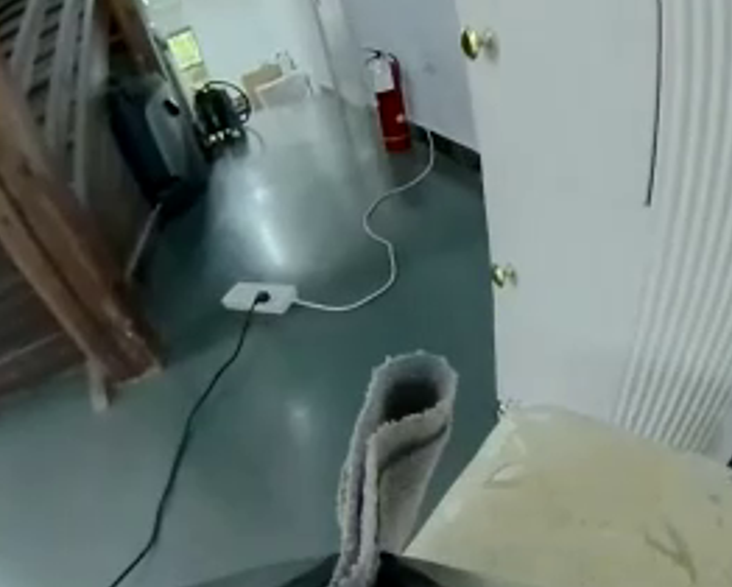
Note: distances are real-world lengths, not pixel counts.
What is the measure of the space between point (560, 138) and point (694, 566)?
0.929ft

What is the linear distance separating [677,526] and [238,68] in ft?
15.782

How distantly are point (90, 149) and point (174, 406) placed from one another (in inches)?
44.68

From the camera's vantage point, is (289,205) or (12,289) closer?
(12,289)

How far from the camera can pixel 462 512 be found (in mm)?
178

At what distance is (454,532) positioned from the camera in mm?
171

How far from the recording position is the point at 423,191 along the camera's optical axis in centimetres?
159.9

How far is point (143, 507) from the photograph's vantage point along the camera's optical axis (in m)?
0.706

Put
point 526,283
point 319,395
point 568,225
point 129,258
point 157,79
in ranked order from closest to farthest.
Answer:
point 568,225 → point 526,283 → point 319,395 → point 129,258 → point 157,79

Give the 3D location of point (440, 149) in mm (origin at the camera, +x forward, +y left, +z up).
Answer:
(1873, -334, 659)

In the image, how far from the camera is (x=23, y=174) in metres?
0.733

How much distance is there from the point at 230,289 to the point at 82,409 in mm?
558

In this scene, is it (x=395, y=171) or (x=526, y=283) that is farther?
(x=395, y=171)

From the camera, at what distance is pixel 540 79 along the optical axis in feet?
0.924

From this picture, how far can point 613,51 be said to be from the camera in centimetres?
22.4

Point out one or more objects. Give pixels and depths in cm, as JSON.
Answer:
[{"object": "cream leaf-patterned cushioned seat", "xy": [699, 557], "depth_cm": 12.8}, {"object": "grey cloth", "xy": [398, 440], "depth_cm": 10.8}]

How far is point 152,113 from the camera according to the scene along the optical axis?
1954mm

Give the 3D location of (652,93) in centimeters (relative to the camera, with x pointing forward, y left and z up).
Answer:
(21.9, -17.3, 12.5)
